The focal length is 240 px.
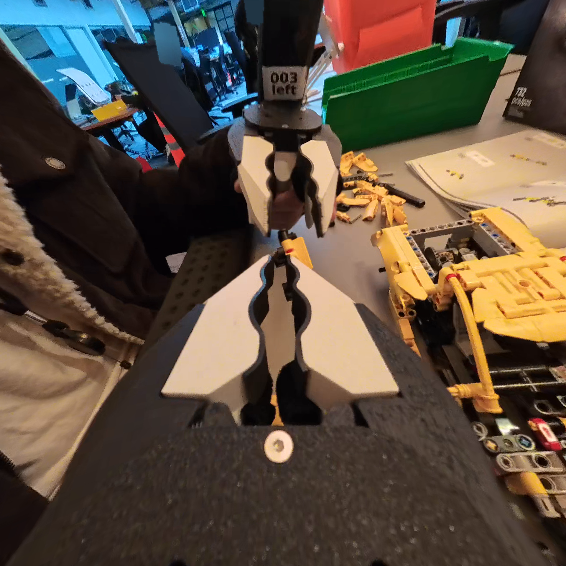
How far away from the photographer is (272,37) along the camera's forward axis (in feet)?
0.594

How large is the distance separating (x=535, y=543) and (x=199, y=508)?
0.173 metres

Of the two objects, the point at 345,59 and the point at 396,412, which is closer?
the point at 396,412

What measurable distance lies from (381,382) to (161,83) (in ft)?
4.360

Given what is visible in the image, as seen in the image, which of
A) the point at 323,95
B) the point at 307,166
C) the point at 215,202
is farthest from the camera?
the point at 323,95

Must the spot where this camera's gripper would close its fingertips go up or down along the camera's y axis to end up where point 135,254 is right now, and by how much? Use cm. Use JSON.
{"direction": "up", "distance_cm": 2.2}

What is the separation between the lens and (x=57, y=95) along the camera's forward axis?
3916mm

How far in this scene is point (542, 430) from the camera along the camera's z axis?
127 mm

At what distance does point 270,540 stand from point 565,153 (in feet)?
1.698

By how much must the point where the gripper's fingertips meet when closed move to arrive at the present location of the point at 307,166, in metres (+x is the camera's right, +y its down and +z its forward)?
(0.021, -0.081, 0.043)

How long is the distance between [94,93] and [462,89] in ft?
13.342

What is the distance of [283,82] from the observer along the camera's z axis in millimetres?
214

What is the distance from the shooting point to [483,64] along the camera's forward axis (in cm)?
37.3

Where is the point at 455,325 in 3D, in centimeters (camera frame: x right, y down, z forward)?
(12.7, 3.1, 17.5)

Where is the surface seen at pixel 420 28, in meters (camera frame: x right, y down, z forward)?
(0.435, -0.803, 0.749)

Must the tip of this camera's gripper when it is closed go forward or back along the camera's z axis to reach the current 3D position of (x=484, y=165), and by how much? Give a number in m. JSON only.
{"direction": "forward", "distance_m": 0.192}

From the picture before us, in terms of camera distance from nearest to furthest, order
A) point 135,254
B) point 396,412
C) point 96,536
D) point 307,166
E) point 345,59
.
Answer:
point 96,536
point 396,412
point 307,166
point 135,254
point 345,59

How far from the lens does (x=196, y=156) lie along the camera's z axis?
0.320 m

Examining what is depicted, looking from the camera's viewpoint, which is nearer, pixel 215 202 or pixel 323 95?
pixel 215 202

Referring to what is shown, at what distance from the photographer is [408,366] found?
0.071 m

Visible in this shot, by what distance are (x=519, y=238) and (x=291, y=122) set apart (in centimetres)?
21.3

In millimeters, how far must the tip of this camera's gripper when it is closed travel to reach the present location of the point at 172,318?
171

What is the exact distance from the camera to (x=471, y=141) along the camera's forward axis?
403 millimetres

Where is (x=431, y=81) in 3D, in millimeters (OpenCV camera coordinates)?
(246, -334, 393)

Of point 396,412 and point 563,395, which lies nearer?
point 396,412

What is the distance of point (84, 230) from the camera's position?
0.798ft

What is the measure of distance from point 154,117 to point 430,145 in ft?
11.599
